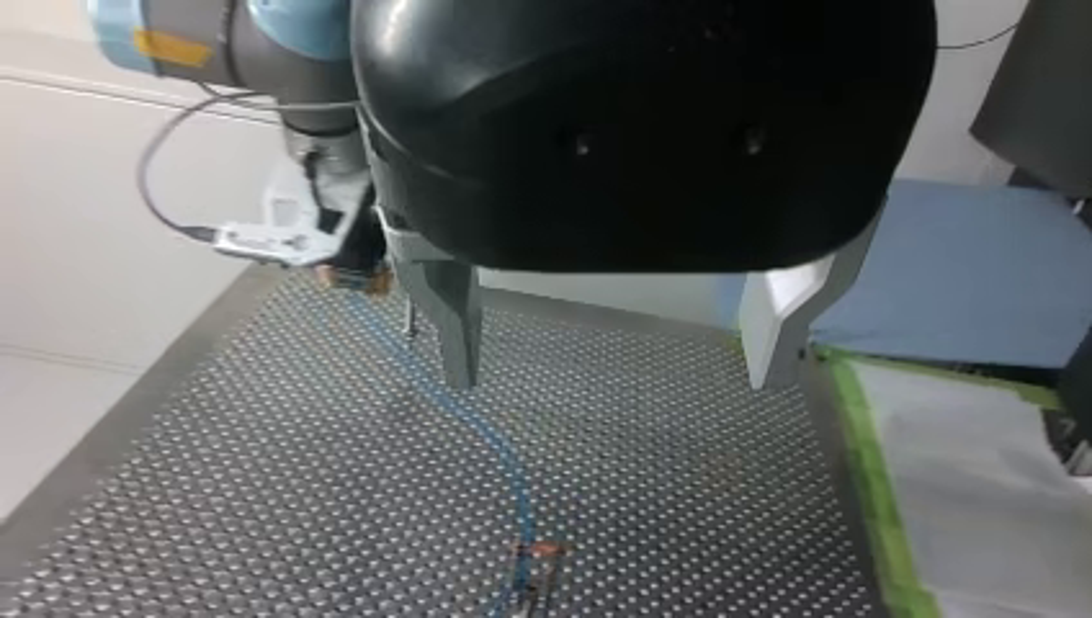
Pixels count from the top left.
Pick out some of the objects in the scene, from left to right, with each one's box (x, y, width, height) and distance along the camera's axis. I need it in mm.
1. blue cloth: [814, 180, 278, 188], 1251 mm
2. white sheet: [852, 363, 240, 255], 855 mm

